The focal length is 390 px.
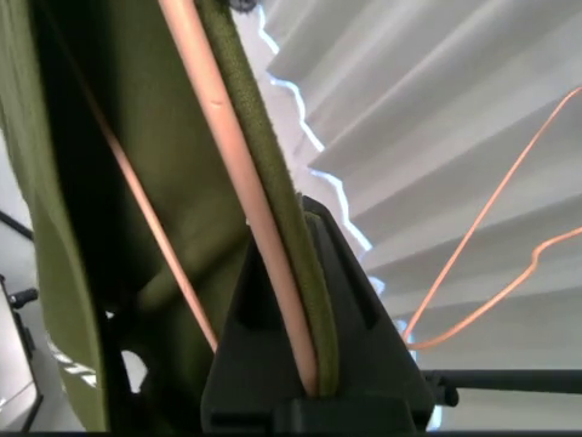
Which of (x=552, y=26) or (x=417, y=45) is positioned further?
(x=417, y=45)

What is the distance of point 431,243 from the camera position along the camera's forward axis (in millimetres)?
1160

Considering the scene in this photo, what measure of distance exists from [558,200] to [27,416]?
3.727 ft

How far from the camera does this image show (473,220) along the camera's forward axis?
106.2cm

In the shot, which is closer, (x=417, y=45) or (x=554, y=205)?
(x=554, y=205)

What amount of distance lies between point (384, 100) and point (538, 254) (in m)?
0.576

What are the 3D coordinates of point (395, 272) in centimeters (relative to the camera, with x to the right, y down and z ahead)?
(33.3, 17.2, 129.2)

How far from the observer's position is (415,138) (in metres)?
1.179

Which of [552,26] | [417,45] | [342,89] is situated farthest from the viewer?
[342,89]

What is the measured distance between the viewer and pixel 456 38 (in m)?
0.994

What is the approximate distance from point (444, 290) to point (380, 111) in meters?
0.561

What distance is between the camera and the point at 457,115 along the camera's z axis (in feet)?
3.461

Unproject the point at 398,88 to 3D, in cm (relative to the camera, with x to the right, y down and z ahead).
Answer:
(30.4, -37.3, 115.0)

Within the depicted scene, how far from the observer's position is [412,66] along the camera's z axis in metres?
1.117

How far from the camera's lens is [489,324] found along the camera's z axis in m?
1.115

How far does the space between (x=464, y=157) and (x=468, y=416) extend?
31.53 inches

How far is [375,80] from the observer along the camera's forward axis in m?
1.229

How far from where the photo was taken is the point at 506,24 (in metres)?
0.900

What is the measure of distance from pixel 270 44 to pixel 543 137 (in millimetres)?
1045

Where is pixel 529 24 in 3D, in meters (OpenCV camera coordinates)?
(0.504, -0.411, 0.870)

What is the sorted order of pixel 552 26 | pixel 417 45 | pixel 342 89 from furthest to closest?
1. pixel 342 89
2. pixel 417 45
3. pixel 552 26

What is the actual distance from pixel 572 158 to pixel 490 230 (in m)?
0.234

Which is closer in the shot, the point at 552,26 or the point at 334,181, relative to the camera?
the point at 552,26
